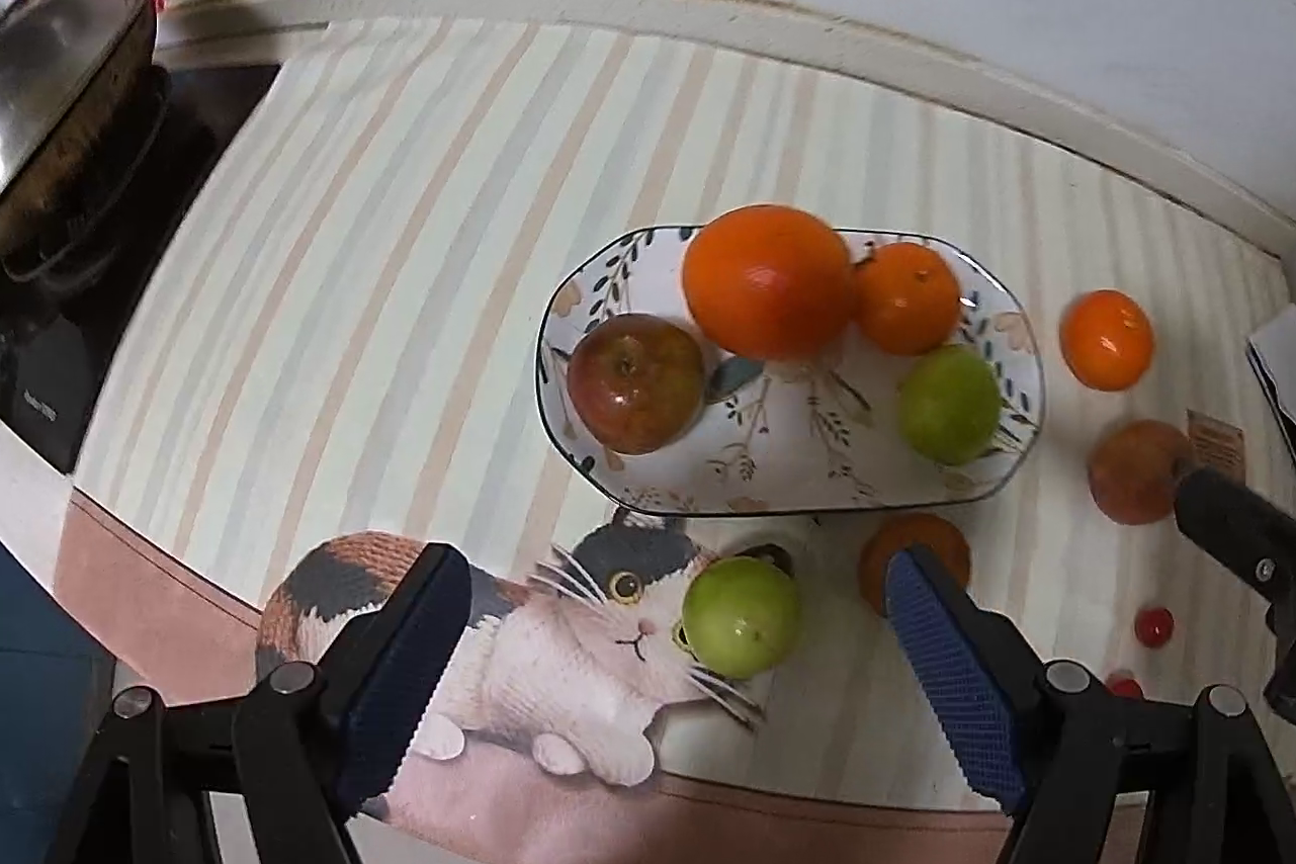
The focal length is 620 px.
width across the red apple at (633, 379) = 6 cm
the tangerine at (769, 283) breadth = 8 cm
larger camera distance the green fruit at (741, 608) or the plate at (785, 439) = the plate
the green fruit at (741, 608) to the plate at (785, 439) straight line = 10 cm
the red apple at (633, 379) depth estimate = 26 cm
